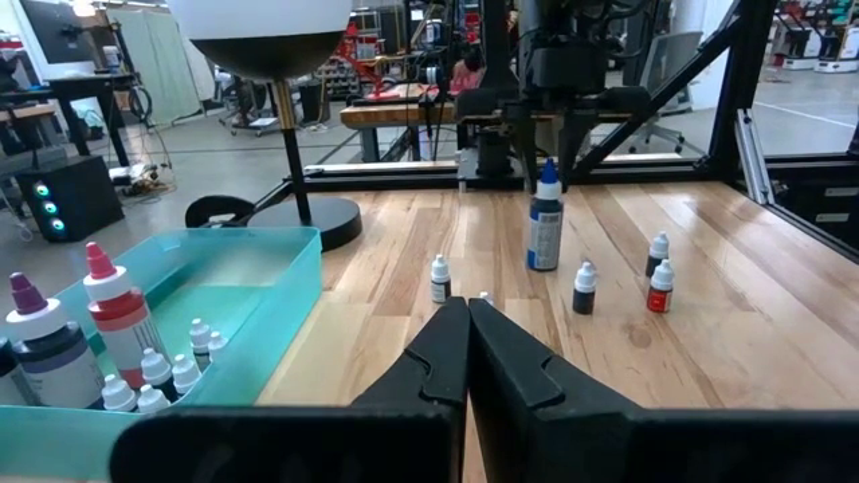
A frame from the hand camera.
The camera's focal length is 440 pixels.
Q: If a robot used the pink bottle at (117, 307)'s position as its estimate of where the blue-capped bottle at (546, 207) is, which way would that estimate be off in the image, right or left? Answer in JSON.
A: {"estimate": "left"}
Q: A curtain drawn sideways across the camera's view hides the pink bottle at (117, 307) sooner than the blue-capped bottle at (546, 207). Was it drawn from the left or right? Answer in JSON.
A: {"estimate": "left"}
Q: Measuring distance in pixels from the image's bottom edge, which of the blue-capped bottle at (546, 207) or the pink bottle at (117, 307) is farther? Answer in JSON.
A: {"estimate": "the blue-capped bottle"}
